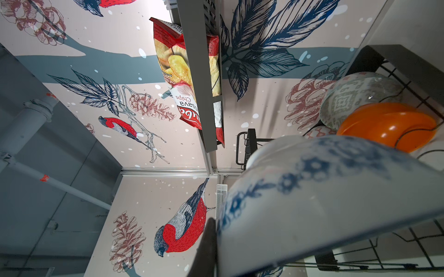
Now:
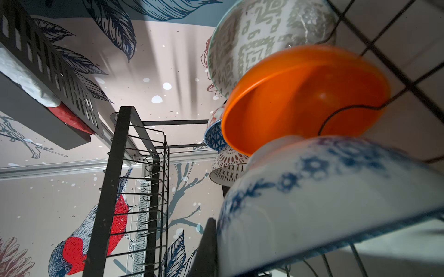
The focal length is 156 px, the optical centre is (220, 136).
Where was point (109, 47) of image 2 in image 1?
[230, 93]
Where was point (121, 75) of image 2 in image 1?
[229, 109]
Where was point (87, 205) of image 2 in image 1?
[177, 201]
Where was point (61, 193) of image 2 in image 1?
[162, 190]
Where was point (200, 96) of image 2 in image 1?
[277, 123]
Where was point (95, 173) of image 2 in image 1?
[183, 178]
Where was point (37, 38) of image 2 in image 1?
hidden
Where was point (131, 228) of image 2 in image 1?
hidden
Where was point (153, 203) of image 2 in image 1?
hidden
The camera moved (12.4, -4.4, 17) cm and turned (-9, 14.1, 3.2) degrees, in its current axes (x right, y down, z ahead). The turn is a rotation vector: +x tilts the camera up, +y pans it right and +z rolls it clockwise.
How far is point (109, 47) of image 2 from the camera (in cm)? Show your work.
In image 1: (230, 93)
Lens distortion: small, but non-square pixels can throw off triangulation
Estimated depth ≈ 31.9 cm
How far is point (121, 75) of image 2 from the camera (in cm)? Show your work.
In image 1: (229, 109)
Lens distortion: small
Without the rotation = (229, 109) rotated by (9, -14.1, -3.2) degrees = (187, 83)
Shift in x = 187 - 121 = 66 px
Pixels from centre = 187 - 220 = -33 px
Depth = (focal length × move right - pixels from centre × move ahead) / shift = (156 × 12.4 - (-33) × 17) / 66 = (1934.4 - (-561)) / 66 = 2495.4 / 66 = 37.8 cm
